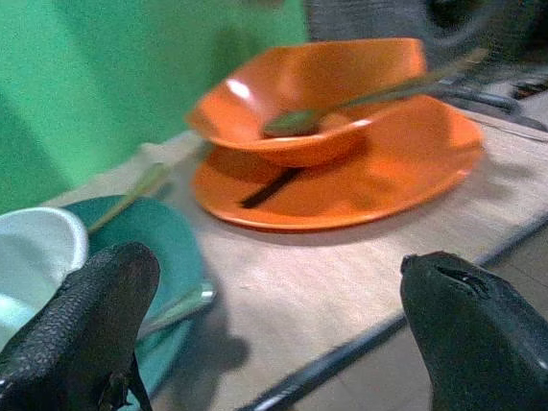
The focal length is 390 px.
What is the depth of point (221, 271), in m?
0.264
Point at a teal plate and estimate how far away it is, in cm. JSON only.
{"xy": [149, 223], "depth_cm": 28.6}
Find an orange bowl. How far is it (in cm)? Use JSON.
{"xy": [238, 108], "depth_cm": 35.2}
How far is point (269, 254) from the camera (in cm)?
26.3
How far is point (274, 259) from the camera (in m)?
0.259
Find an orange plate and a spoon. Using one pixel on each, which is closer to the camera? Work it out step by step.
Orange plate: pixel (421, 149), depth ≈ 28.7 cm
Spoon: pixel (296, 122), depth ≈ 34.6 cm
Comparison: 28.7 < 34.6
Closer to the camera: orange plate
